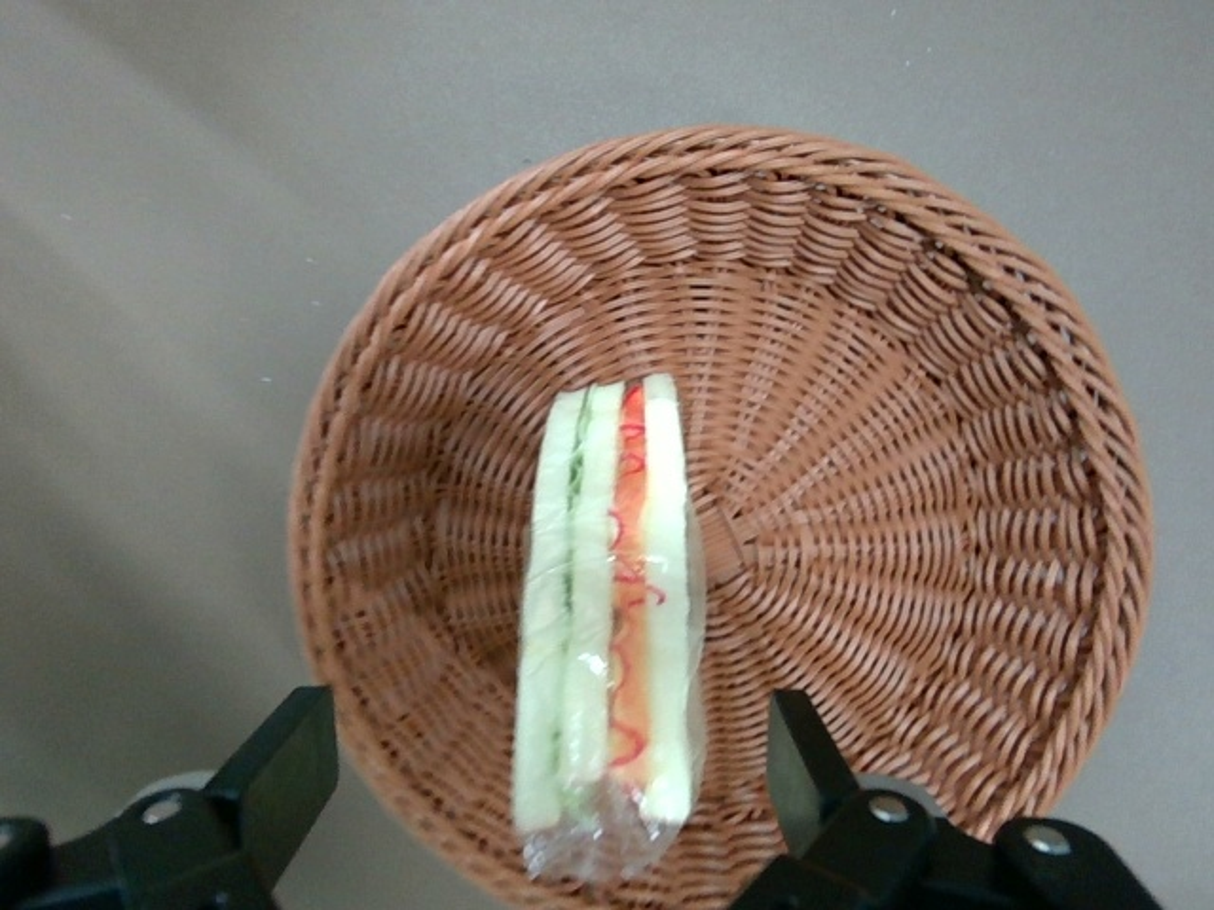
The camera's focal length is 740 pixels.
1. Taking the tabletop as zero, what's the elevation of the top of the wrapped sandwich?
13 centimetres.
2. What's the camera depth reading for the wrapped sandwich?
19 centimetres.
